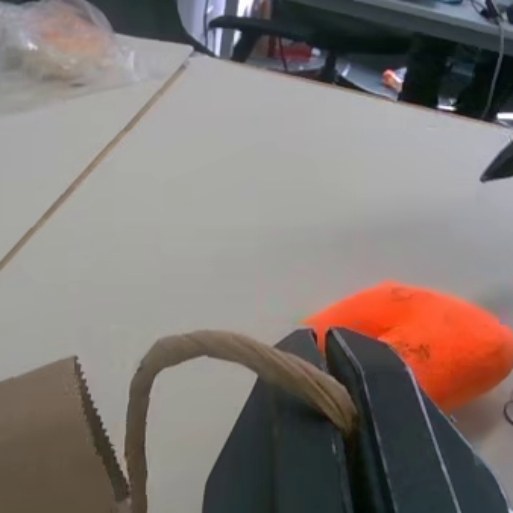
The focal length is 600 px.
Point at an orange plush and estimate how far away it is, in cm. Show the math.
Pixel: (457, 349)
Endpoints: (346, 298), (501, 379)
Apparent size = sqrt((501 - 346)**2 + (379 - 298)**2) = 175 px
Actual size ~ 9.1 cm
Distance from the camera = focal length * actual size / apparent size = 600 * 9.1 / 175 = 31.2 cm
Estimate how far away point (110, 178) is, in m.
0.468
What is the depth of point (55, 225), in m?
0.407
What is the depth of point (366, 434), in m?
0.066
